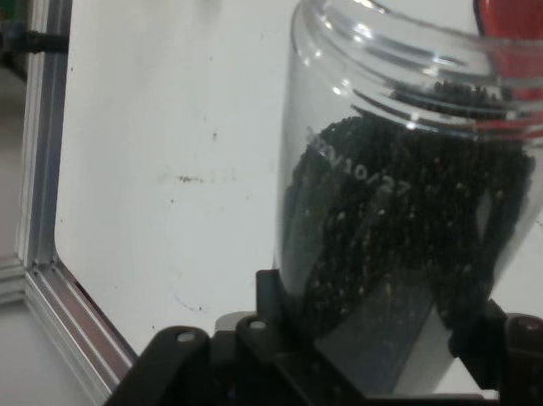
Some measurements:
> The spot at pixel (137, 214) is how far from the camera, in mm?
611 millimetres
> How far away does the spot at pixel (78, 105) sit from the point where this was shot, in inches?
27.3 inches
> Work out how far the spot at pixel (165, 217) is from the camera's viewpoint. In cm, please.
56.8 centimetres
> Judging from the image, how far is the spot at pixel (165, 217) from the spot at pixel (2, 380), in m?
0.457 metres
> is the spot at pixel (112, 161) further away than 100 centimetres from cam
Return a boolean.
false
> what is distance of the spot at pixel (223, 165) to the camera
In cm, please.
49.0 centimetres
